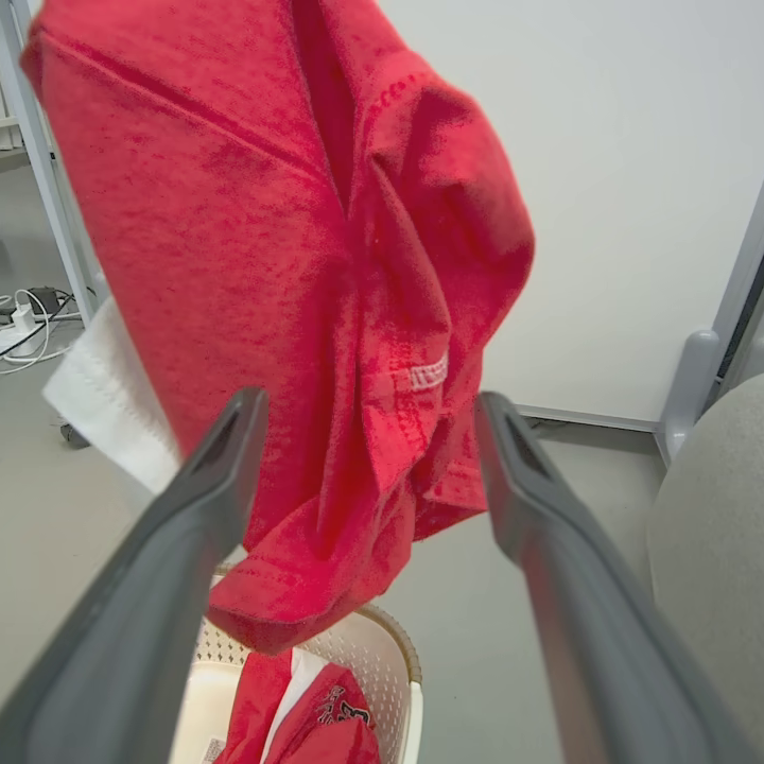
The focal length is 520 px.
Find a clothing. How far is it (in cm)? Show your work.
Location: (300, 203)
Edge pixels: (129, 337), (523, 205)
Apparent size = sqrt((523 - 129)^2 + (337 - 205)^2) = 416 px
Real size: about 10.1 cm
Depth = focal length * real size / apparent size = 520 * 10.1 / 416 = 12.6 cm
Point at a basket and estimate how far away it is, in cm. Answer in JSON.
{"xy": [366, 645], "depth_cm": 45.9}
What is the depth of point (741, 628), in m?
0.324
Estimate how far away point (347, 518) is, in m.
0.138
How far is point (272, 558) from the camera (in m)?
0.141
